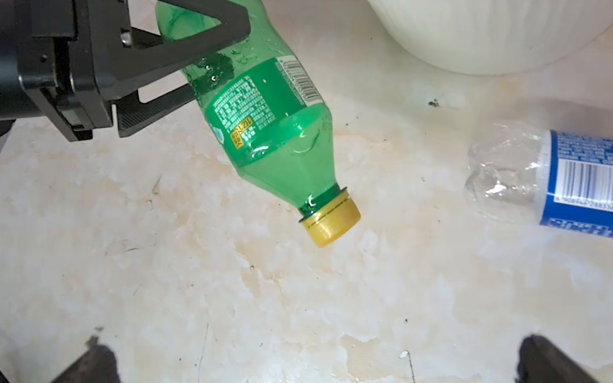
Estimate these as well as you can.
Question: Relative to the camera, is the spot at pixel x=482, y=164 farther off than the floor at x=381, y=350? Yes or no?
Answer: no

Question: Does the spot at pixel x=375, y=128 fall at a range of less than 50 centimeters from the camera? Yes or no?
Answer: yes

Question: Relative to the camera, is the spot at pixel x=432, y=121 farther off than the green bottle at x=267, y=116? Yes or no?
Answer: yes

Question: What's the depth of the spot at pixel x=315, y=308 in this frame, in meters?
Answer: ~0.350 meters

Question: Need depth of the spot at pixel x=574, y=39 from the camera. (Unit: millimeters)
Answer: ~264 millimeters

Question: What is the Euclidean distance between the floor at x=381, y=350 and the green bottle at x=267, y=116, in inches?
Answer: ~7.9 inches

